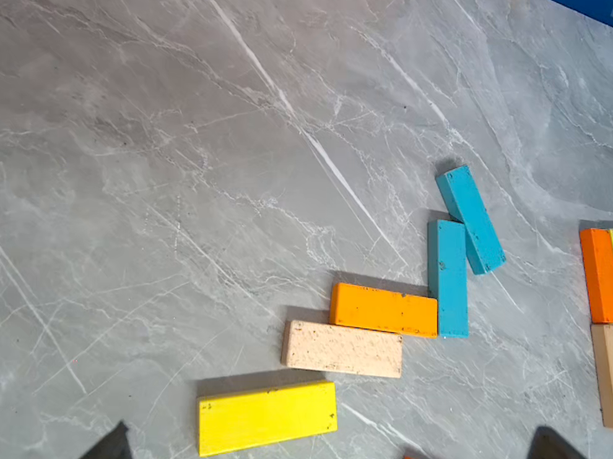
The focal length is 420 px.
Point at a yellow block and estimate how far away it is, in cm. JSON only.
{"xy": [241, 419], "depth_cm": 25.3}
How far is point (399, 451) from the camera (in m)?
0.304
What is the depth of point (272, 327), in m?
0.288
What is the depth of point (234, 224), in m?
0.293
